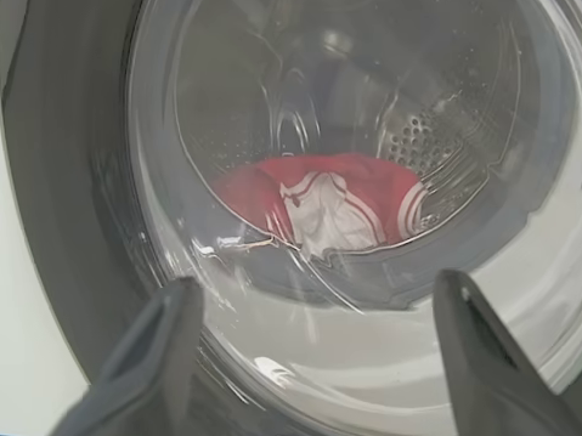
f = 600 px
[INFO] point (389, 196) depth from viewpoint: 0.508 meters
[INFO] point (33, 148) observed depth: 0.375 meters
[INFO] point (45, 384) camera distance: 0.497 meters
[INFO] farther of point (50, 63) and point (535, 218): Point (535, 218)
